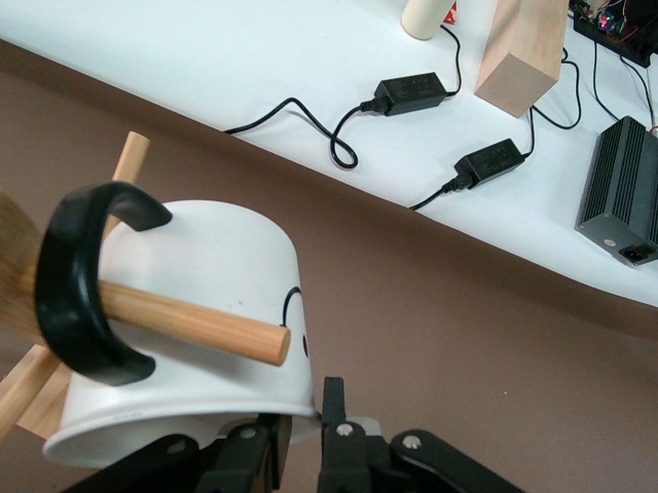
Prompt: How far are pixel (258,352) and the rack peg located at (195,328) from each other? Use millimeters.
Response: Close to 18 mm.

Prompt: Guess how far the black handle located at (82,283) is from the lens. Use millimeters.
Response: Estimated at 93 mm.

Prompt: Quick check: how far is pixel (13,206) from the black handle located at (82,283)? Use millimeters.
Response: 27 mm or so.

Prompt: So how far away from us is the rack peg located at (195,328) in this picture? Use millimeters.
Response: Approximately 100 mm.

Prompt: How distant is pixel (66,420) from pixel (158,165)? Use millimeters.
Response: Around 400 mm.

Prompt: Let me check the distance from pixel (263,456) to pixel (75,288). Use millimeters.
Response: Best guess: 67 mm.

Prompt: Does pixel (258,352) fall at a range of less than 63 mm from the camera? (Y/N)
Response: N

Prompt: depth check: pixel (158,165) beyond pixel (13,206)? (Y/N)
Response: Y

